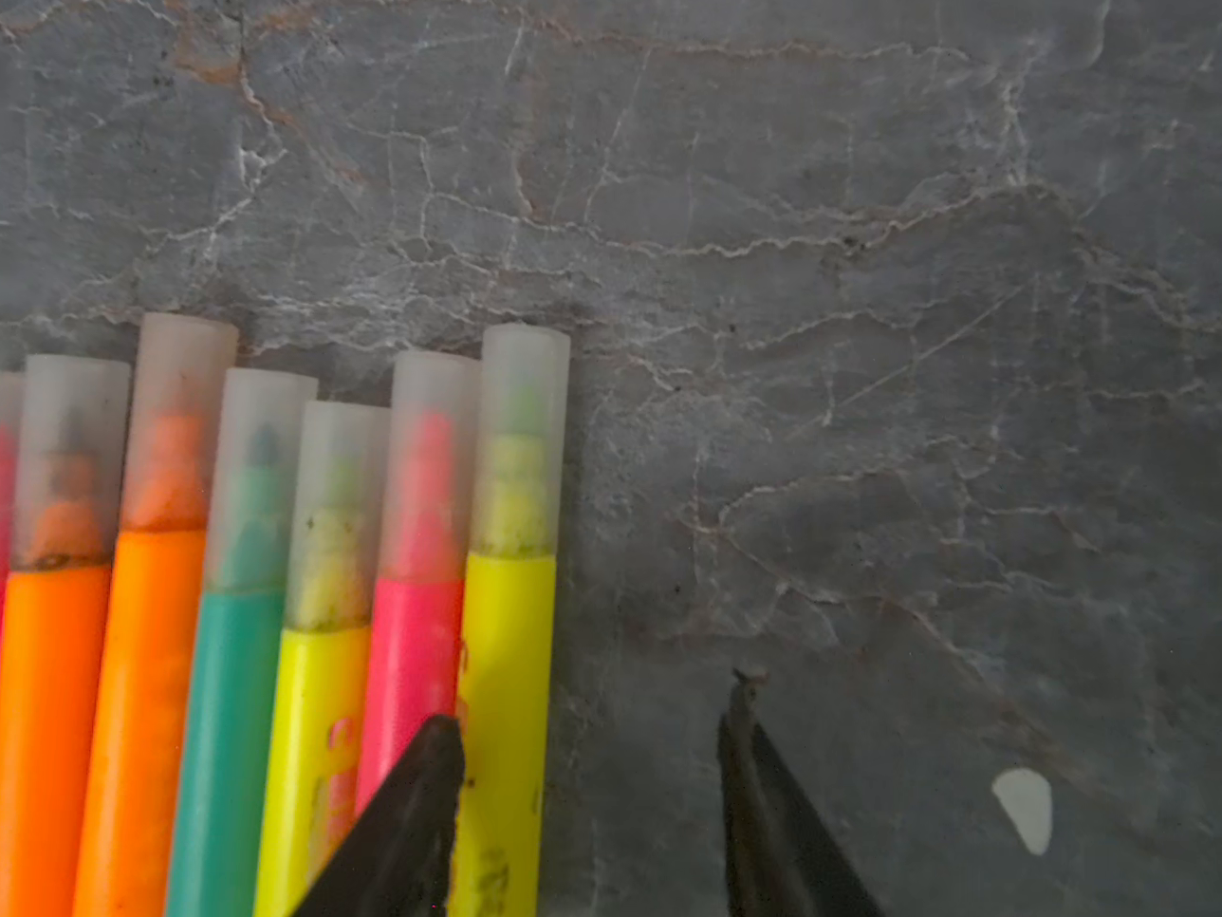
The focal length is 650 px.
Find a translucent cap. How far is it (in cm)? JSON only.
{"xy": [189, 346], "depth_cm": 11.3}
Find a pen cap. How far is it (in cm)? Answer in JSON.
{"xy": [75, 402], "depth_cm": 11.5}
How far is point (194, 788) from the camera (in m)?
0.104
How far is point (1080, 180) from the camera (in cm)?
11.2
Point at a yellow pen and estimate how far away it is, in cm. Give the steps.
Position in the image: (511, 571)
Endpoints: (460, 649), (550, 655)
Size in the image = sqrt((550 - 460)^2 + (655 - 649)^2) = 90 px
Physical size: about 1.4 cm
Depth = focal length * physical size / size in the image = 650 * 1.4 / 90 = 10.1 cm
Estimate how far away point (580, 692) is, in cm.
11.3
